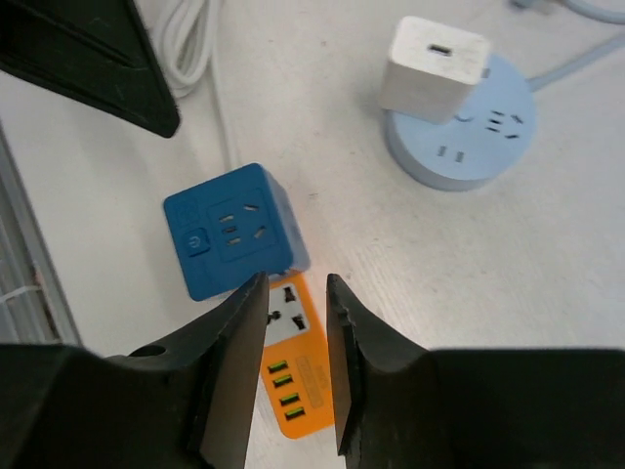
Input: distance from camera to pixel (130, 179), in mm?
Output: It's about 299 millimeters away.
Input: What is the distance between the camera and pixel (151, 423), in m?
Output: I'd say 0.054 meters.
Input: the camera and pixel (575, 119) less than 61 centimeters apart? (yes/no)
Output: yes
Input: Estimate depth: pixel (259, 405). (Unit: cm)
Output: Roughly 27.5 centimeters.
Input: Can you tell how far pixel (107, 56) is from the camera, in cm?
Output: 15.9 centimeters or so.
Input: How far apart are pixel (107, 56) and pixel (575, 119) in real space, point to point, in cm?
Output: Around 32.1 centimeters, point to point.
